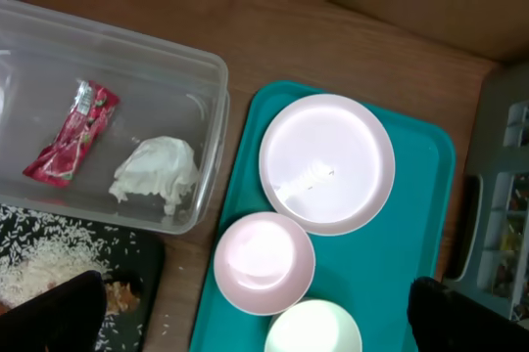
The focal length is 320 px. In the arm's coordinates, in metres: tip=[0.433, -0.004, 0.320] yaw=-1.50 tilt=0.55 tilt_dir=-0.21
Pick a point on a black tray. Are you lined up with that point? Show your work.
Black tray: at (144, 243)
Going straight down, the gripper lands at: (214, 220)
Error right in the image ≈ -0.087 m
Error up in the image ≈ -0.031 m
Image right, in the arm's axes = (cos(yaw), sin(yaw)) = (cos(-1.50), sin(-1.50)) = (0.071, -0.997)
Image up, in the arm's axes = (-sin(yaw), cos(yaw)) = (0.997, 0.071)
Move = error right × image right + error up × image up = -0.087 × (0.071, -0.997) + (-0.031) × (0.997, 0.071) = (-0.037, 0.085) m
Target = tip + move = (0.433, -0.004) + (-0.037, 0.085) = (0.396, 0.081) m
Distance to move = √((-0.037)² + 0.085²) = 0.093 m
Lined up (within 0.02 m)? 0.093 ≥ 0.02, so no
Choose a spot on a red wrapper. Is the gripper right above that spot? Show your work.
Red wrapper: at (72, 132)
Going straight down, the gripper lands at: (214, 220)
Error right in the image ≈ -0.173 m
Error up in the image ≈ 0.104 m
Image right, in the arm's axes = (cos(yaw), sin(yaw)) = (cos(-1.50), sin(-1.50)) = (0.071, -0.997)
Image up, in the arm's axes = (-sin(yaw), cos(yaw)) = (0.997, 0.071)
Move = error right × image right + error up × image up = -0.173 × (0.071, -0.997) + 0.104 × (0.997, 0.071) = (0.091, 0.180) m
Target = tip + move = (0.433, -0.004) + (0.091, 0.180) = (0.524, 0.176) m
Distance to move = √(0.091² + 0.180²) = 0.202 m
Lined up (within 0.02 m)? 0.202 ≥ 0.02, so no
